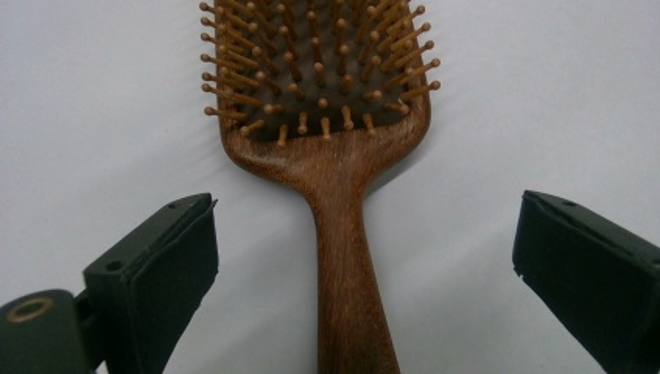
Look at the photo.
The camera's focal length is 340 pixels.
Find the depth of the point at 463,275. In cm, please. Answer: 12.5
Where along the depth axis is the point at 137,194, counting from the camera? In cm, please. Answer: 13.9
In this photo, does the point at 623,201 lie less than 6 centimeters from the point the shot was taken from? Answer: no
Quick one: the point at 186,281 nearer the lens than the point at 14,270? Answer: yes
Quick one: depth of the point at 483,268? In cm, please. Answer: 12.6
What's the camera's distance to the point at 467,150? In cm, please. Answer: 13.9
